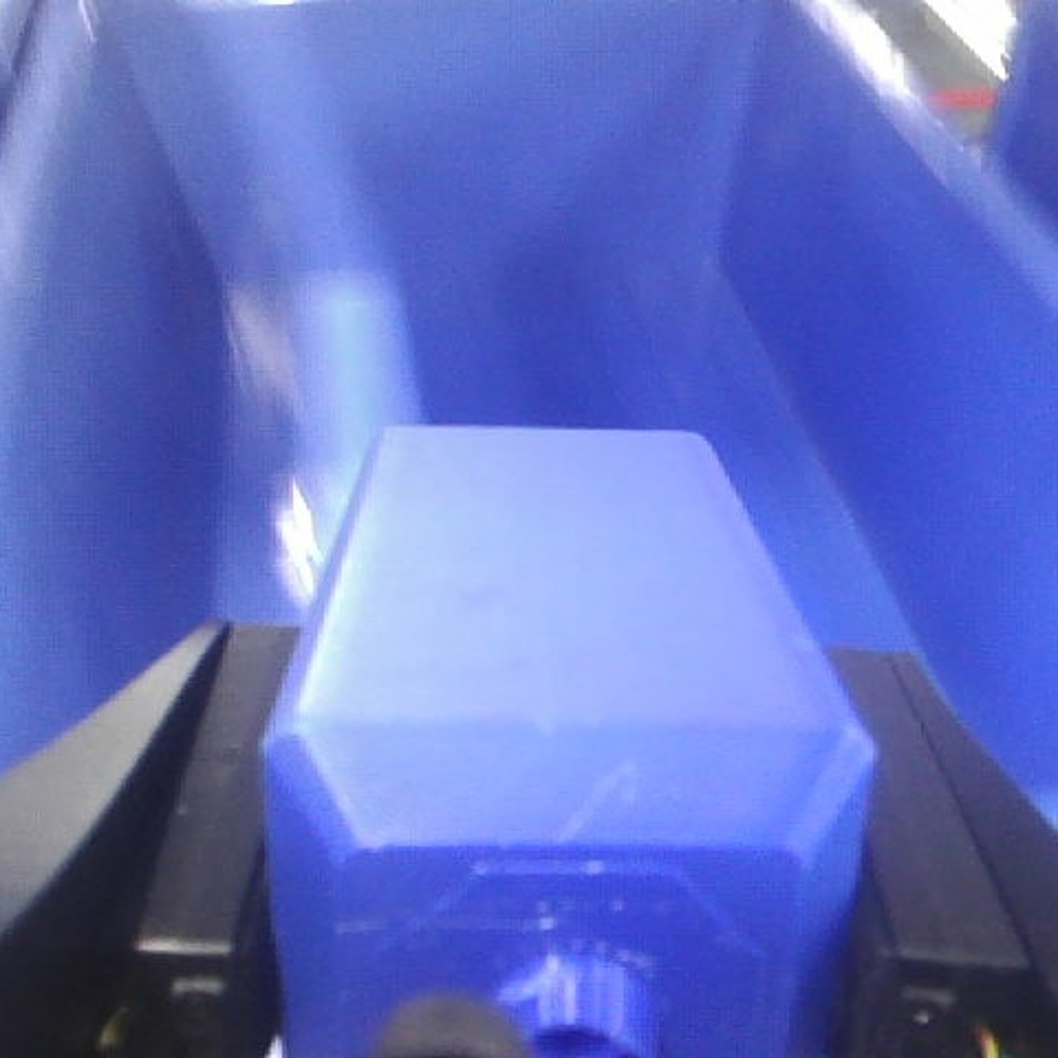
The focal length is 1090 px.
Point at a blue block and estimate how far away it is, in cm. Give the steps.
Pixel: (569, 754)
Edge pixels: (267, 743), (869, 743)
Size in pixels = 869 - 267 = 602 px
Real size ~ 4.2 cm
Depth = focal length * real size / size in pixels = 1090 * 4.2 / 602 = 7.6 cm
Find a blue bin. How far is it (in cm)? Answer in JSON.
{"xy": [276, 230], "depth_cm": 58.5}
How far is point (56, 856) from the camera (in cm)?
7.2
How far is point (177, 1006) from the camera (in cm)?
7.8
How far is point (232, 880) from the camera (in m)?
0.082
